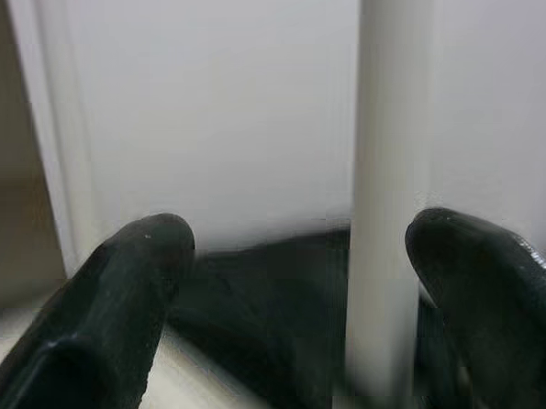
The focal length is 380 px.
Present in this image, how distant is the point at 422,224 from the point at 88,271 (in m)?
0.075

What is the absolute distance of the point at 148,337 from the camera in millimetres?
70

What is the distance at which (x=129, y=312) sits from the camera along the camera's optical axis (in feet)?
0.208

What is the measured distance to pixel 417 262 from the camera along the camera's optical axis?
96mm

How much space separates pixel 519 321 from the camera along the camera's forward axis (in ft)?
0.206

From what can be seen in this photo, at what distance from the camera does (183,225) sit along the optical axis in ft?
0.316

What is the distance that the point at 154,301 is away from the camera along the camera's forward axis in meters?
0.072

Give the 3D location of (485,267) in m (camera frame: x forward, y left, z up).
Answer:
(0.071, -0.040, -0.012)

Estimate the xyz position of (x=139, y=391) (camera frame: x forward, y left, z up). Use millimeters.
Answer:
(73, 26, -37)

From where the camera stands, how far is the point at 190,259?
9.7cm

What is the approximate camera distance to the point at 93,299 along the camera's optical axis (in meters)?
0.059

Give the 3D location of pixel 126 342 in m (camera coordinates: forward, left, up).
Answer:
(0.062, 0.024, -0.023)

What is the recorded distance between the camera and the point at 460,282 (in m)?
0.079

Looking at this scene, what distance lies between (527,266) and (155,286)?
0.067 meters
